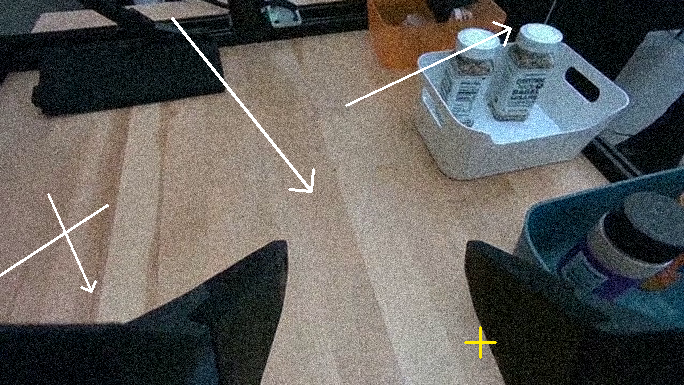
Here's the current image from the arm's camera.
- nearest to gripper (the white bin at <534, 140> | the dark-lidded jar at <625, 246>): dark-lidded jar
